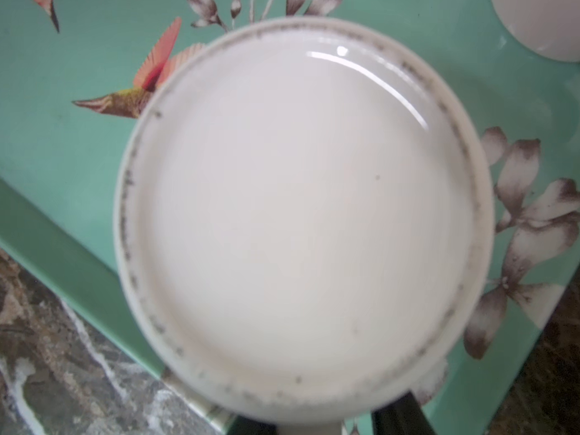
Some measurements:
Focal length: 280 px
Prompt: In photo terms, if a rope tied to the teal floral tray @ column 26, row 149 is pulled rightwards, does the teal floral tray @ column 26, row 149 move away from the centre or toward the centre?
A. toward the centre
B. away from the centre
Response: A

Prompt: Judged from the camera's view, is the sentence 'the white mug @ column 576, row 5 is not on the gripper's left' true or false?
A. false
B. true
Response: B

